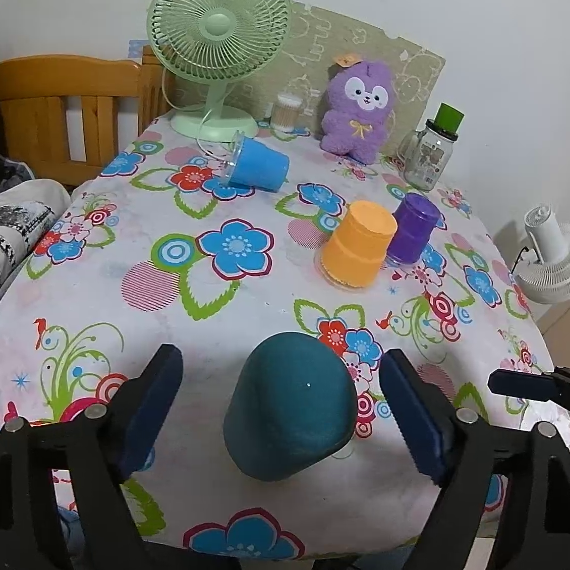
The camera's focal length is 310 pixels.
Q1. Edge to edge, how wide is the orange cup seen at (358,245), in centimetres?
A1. About 6.0 cm across.

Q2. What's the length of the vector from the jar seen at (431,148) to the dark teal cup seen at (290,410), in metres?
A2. About 0.585 m, straight-line.

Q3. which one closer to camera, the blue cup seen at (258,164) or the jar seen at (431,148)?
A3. The blue cup is closest.

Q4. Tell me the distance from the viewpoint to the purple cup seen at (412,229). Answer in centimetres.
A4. The purple cup seen at (412,229) sits about 35.3 cm away.

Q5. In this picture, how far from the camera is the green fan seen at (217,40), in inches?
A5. Estimated at 13.8 in.

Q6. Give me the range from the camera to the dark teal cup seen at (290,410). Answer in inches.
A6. The dark teal cup seen at (290,410) sits about 4.6 in away.

